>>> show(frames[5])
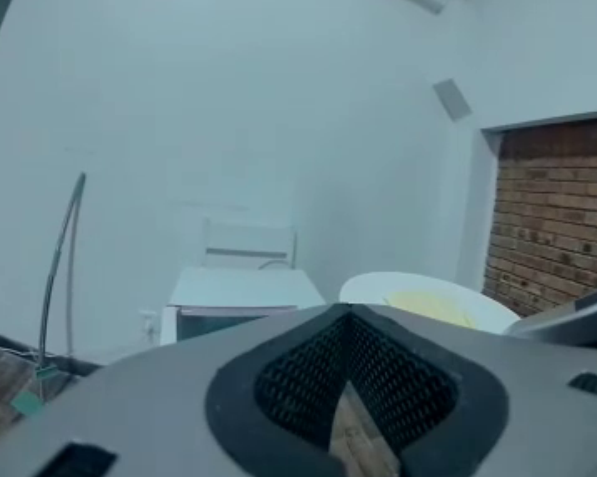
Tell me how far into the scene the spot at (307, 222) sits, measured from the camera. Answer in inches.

~40.5 in

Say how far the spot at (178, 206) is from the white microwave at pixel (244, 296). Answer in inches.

~17.3 in

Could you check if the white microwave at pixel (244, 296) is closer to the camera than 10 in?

Nope

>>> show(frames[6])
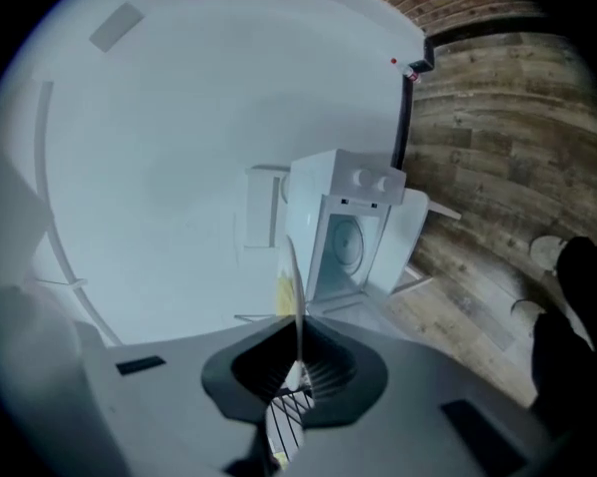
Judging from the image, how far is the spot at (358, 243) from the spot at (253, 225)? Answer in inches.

~16.3 in

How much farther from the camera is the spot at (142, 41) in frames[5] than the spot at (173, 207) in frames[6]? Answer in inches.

8.9 in

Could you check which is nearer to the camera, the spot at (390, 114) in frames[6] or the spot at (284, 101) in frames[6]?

The spot at (284, 101) in frames[6]

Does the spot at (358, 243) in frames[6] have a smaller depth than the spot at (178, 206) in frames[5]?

Yep

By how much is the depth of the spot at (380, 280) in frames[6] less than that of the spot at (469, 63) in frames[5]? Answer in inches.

15.4 in

